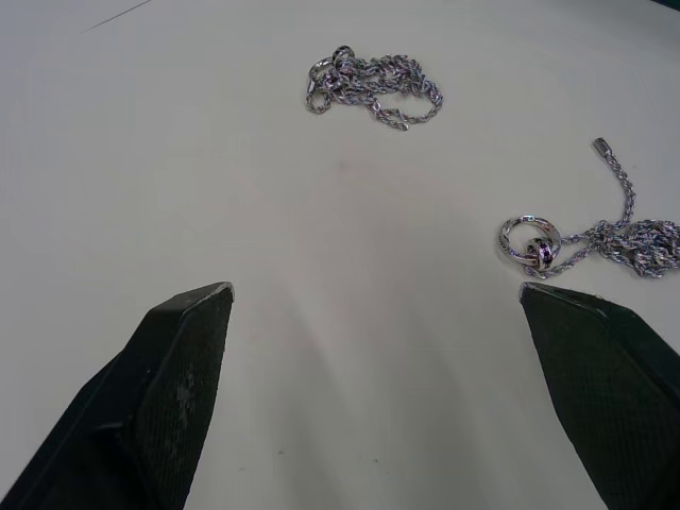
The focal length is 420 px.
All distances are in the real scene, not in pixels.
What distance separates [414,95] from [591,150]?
72 mm

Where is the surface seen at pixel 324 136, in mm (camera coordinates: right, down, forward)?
(-7, -49, 175)

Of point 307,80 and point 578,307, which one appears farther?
point 307,80

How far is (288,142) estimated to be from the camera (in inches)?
6.92

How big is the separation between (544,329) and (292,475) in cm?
8.2

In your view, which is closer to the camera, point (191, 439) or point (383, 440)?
point (191, 439)

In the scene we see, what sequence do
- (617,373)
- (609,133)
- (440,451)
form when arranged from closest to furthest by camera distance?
(617,373) → (440,451) → (609,133)

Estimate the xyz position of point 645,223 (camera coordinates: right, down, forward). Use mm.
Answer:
(102, -10, 139)

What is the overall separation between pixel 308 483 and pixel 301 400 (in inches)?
0.93

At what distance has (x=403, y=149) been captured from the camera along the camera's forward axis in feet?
0.547

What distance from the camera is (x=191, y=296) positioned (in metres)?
0.085

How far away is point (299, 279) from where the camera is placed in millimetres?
148

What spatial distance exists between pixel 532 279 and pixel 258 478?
10.6 cm

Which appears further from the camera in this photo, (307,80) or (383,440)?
(307,80)

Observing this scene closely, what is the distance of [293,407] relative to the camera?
13.0cm

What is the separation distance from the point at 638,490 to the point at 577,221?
3.95 inches

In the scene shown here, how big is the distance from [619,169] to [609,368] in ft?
0.359

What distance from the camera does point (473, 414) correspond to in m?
0.120

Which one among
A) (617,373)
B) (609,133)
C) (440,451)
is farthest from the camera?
(609,133)

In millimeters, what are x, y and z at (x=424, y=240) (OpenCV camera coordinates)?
(29, -4, 148)

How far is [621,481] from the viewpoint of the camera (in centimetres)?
6.6

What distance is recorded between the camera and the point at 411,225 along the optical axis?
0.497 feet

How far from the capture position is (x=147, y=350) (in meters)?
0.065
